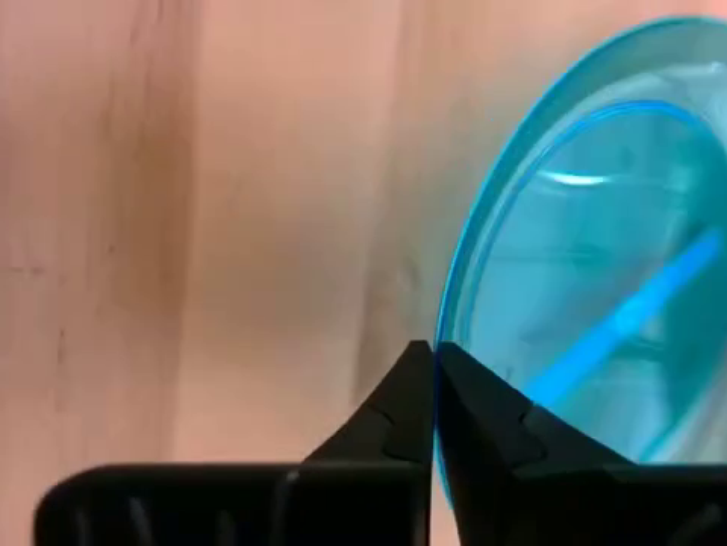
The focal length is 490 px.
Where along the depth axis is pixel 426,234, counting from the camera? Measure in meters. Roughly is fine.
0.12 meters
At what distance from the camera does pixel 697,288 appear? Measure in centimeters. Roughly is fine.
15 centimeters
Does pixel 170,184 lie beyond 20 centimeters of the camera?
No
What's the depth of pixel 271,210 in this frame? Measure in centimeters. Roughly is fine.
11 centimeters
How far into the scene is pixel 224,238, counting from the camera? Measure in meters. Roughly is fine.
0.11 meters
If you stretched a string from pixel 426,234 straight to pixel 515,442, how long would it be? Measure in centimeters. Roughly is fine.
7 centimeters
